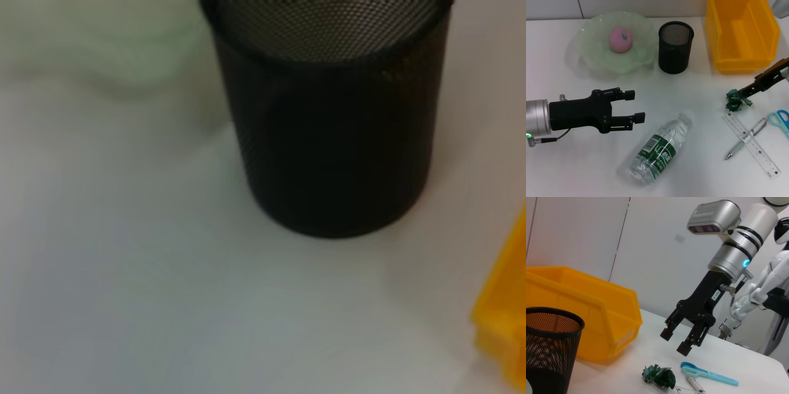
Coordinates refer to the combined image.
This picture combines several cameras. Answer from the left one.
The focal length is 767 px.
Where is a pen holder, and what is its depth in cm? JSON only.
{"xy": [334, 116], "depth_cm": 25.2}
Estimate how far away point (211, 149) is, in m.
0.35
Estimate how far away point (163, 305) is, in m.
0.32
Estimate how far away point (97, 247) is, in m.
0.33
